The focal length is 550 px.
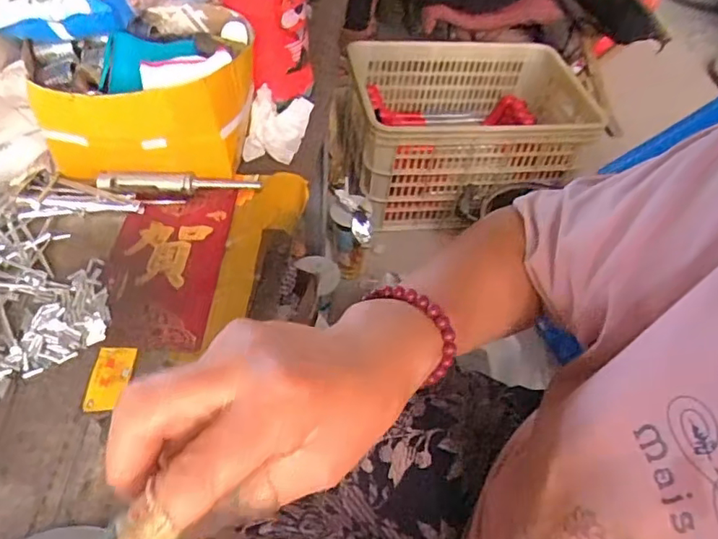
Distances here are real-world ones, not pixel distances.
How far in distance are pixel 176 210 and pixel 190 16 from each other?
18.2 centimetres

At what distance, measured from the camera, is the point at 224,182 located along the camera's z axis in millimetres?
469

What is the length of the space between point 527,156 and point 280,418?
3.692 ft

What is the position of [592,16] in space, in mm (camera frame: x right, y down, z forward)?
(707, -767, 1655)

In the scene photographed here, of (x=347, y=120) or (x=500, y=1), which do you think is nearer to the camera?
(x=347, y=120)

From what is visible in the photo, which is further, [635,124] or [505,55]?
[635,124]

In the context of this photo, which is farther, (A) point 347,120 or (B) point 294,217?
(A) point 347,120

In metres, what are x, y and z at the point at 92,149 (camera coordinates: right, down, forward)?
(-0.218, -0.098, 0.448)

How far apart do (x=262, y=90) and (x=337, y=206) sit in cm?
51.7

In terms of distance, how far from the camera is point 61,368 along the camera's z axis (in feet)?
1.18

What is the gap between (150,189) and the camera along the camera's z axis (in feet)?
1.52

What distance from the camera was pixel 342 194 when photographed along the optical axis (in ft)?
3.34

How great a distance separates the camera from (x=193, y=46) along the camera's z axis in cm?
45.0

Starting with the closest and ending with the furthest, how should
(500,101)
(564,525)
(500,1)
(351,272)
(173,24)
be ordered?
(564,525) < (173,24) < (351,272) < (500,101) < (500,1)

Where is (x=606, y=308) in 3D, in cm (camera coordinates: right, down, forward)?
(14.7, 2.3, 32.5)

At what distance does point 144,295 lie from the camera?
15.62 inches

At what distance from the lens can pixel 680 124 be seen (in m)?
0.83

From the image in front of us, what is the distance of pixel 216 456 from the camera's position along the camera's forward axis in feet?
0.64

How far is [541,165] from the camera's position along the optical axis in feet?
4.10

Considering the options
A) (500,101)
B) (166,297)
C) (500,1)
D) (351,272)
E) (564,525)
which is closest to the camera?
(564,525)

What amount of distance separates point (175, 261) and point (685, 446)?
1.135ft

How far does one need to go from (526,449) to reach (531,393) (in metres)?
0.19

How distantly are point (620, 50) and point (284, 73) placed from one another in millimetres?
1381
